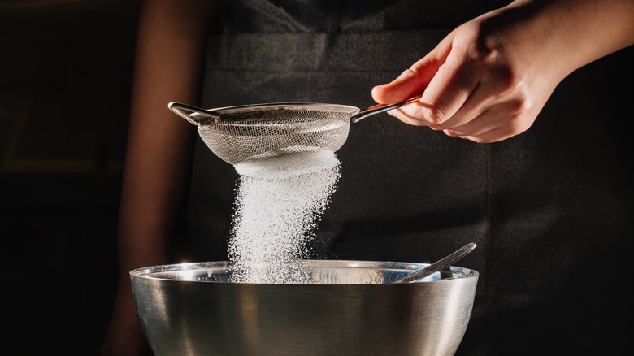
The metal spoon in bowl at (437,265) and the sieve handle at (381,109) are 13.1 cm apart.
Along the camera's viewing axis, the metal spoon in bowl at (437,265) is 74.1 cm out.
